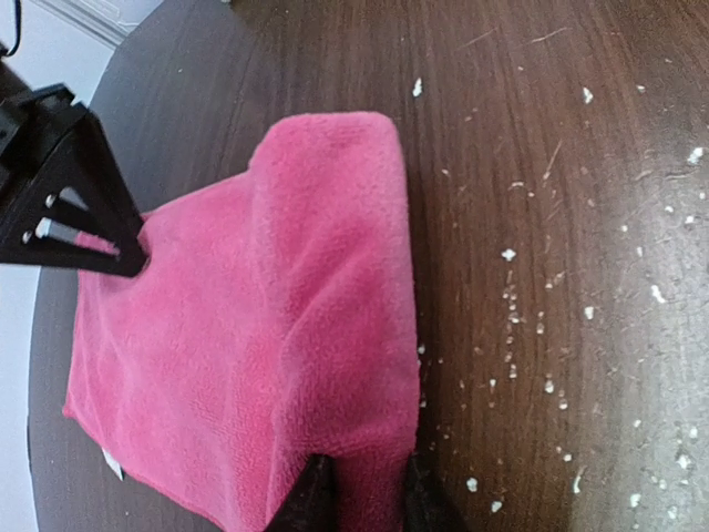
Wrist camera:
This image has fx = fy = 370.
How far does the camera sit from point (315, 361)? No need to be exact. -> 9 cm
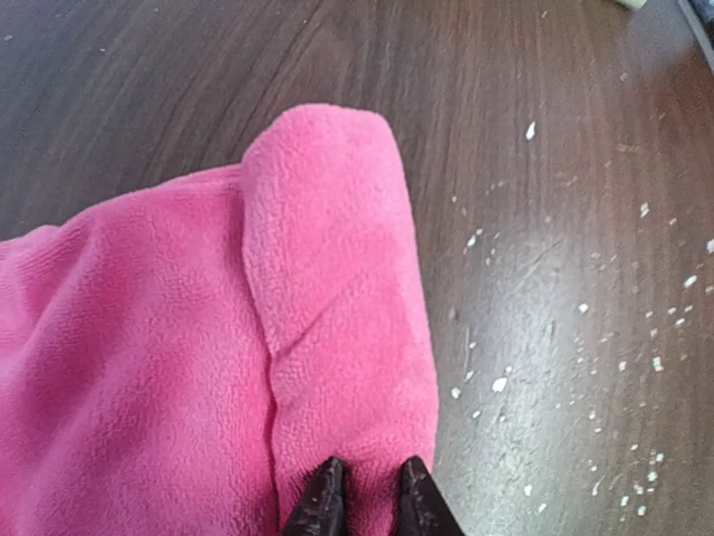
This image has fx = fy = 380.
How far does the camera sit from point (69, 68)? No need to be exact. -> 14 cm
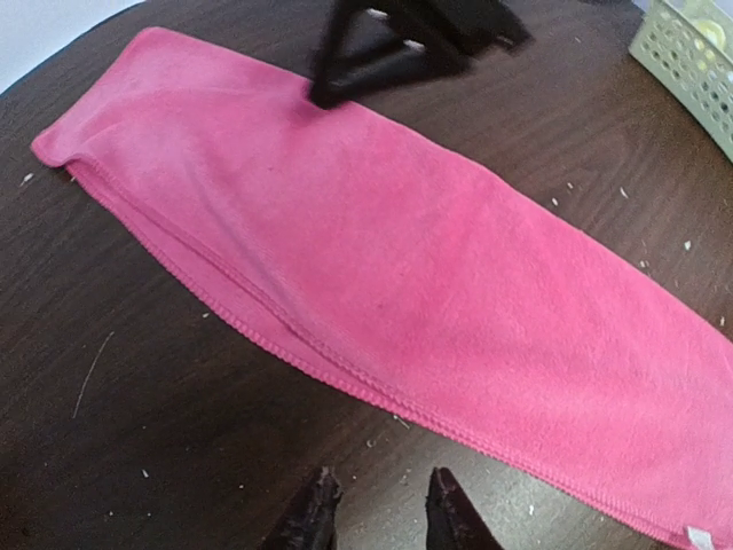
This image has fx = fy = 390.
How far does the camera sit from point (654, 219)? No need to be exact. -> 23 cm
